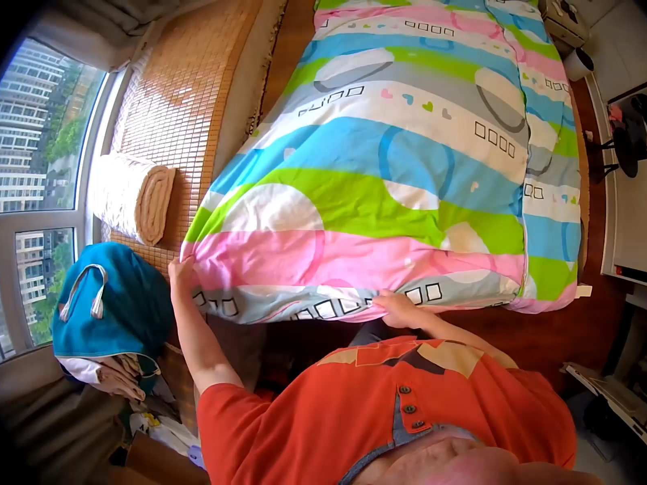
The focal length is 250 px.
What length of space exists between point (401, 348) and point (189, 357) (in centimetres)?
37.3

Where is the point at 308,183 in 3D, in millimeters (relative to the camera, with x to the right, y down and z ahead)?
(-36, -141, 583)

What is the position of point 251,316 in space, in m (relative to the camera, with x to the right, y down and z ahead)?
(-0.185, 0.186, 0.597)

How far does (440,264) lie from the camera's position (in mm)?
652

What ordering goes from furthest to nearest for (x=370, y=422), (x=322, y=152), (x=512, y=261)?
(x=512, y=261) > (x=322, y=152) > (x=370, y=422)

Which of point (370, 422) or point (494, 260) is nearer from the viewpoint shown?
point (370, 422)

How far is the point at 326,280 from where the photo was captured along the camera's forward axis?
2.092 feet

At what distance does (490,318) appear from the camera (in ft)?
5.76

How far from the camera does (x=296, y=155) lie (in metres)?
0.58

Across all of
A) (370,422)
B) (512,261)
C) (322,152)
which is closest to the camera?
(370,422)

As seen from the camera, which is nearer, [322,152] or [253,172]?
[322,152]

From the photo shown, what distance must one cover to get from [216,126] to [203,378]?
2.126 ft

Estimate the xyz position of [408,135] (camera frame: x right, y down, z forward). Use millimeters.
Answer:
(205, -268, 551)

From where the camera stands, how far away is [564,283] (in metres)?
0.56

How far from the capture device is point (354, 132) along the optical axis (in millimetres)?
554

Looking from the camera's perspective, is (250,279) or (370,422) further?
(250,279)

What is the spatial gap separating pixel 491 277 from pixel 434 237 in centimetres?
23.6

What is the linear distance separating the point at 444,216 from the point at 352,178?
26.4cm

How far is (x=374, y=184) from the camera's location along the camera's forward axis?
1.936 ft

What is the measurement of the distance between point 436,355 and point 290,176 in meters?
0.48

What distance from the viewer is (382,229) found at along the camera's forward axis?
24.28 inches

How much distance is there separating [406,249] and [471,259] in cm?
22.7

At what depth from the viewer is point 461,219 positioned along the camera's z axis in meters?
0.64
